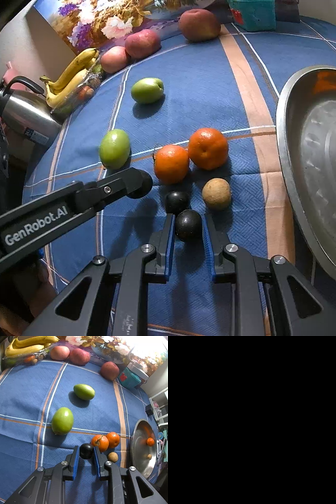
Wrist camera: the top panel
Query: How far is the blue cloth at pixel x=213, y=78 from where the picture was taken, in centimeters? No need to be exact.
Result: 17
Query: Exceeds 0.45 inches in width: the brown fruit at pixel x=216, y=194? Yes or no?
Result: yes
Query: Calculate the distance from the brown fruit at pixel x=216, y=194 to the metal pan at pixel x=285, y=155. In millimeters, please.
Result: 60
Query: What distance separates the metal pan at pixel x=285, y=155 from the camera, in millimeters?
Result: 96
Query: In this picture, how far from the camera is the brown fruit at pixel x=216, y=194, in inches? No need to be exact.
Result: 5
